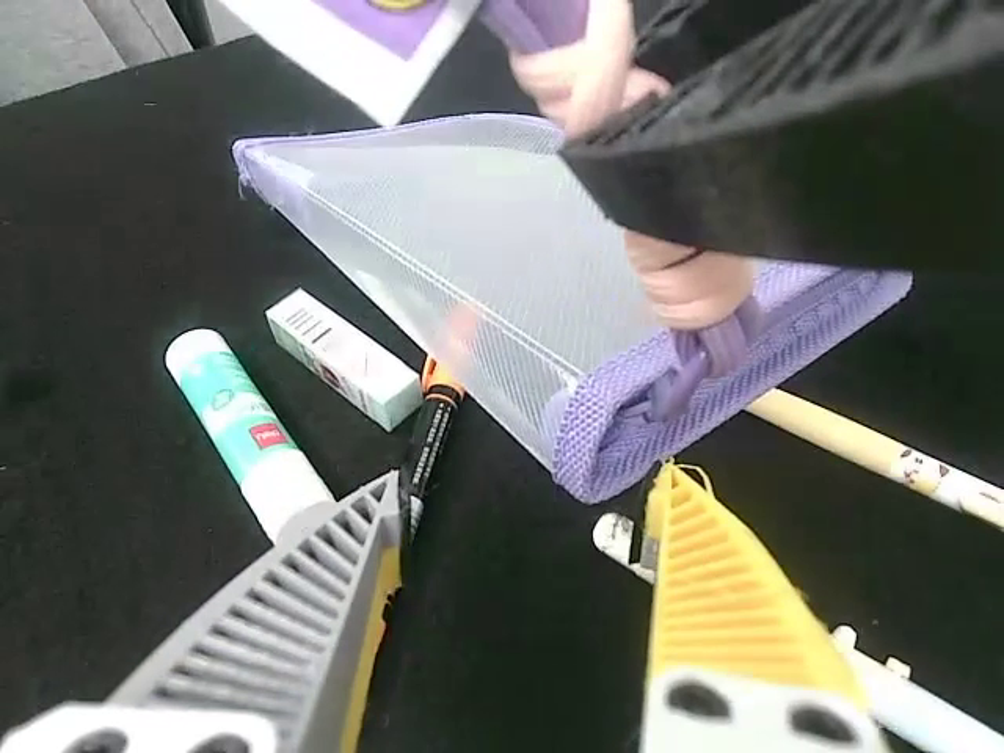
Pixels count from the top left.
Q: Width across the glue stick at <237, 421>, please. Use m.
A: 0.018 m
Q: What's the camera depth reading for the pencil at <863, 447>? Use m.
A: 0.218 m
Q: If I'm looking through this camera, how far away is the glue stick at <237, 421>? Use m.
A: 0.208 m
